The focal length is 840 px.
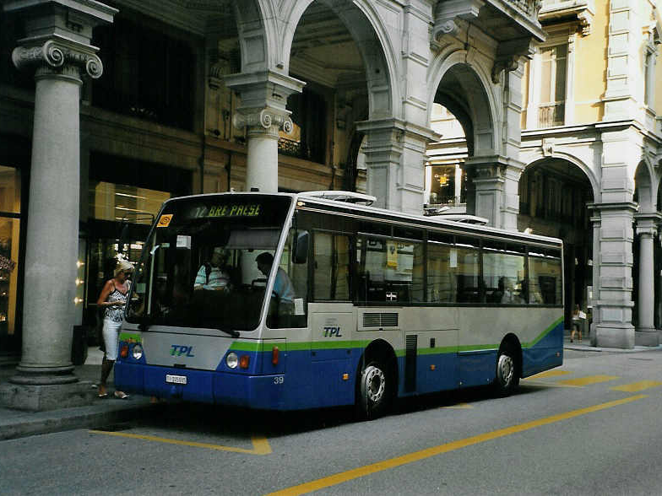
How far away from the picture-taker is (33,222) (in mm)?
10210

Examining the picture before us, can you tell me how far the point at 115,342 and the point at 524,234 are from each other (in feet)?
25.3

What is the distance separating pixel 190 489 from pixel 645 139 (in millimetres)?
29274

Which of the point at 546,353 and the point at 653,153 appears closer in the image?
the point at 546,353

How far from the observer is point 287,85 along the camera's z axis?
1407cm

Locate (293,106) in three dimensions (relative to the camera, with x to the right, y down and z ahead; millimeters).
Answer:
(-1014, -3817, 22783)

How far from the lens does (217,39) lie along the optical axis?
64.0ft

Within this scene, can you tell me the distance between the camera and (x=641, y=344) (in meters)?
32.9

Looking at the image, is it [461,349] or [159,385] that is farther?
[461,349]

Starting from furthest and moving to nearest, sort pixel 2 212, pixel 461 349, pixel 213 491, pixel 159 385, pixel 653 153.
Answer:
pixel 653 153, pixel 2 212, pixel 461 349, pixel 159 385, pixel 213 491

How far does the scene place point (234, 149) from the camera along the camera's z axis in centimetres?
2016

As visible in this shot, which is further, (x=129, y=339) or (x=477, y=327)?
(x=477, y=327)

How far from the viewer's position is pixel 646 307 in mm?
33069

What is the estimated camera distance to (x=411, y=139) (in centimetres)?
1818

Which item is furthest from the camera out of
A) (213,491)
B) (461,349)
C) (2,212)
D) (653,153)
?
(653,153)

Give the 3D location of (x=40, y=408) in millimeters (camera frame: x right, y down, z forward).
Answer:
(-3373, 1865, 9796)

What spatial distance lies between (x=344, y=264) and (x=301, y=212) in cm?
106

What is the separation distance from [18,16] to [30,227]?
8.44 feet

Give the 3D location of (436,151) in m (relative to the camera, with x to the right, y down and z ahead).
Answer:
(4.30, -3.96, 34.55)

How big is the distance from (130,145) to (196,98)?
2.39 m

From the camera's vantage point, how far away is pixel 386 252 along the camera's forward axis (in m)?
11.3

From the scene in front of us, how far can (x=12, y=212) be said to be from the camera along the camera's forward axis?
51.0 ft

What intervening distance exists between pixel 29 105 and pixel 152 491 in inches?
425
